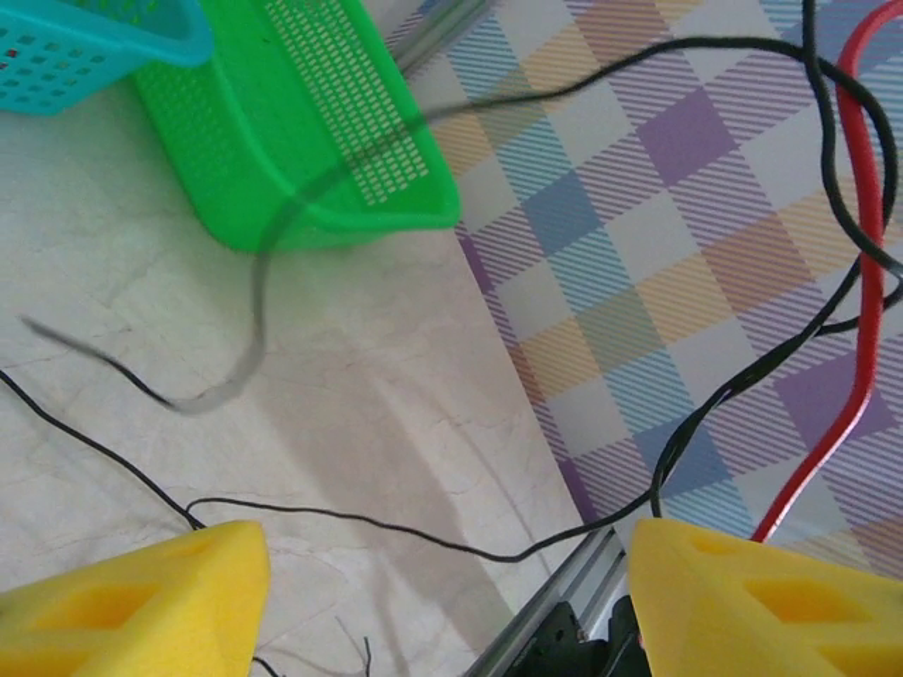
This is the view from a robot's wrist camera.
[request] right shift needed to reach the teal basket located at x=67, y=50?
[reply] no
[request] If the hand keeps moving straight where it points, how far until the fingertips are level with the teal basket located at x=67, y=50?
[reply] around 22.4 centimeters
